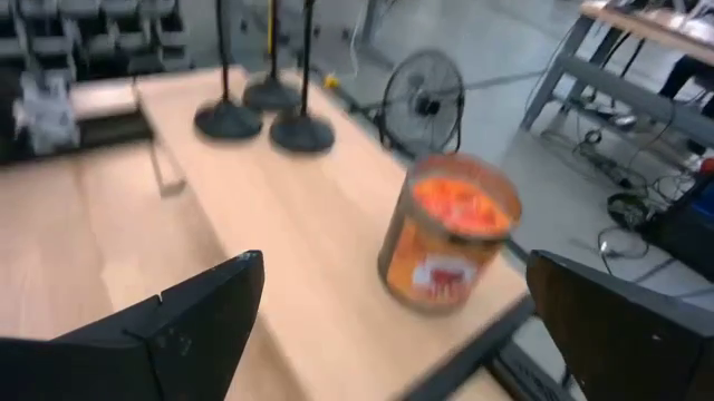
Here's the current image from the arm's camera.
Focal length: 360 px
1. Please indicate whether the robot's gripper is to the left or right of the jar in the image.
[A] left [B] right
A
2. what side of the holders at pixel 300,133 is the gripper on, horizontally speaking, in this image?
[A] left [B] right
B
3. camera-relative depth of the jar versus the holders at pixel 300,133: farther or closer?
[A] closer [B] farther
A
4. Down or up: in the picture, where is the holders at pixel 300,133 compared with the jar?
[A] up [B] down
A
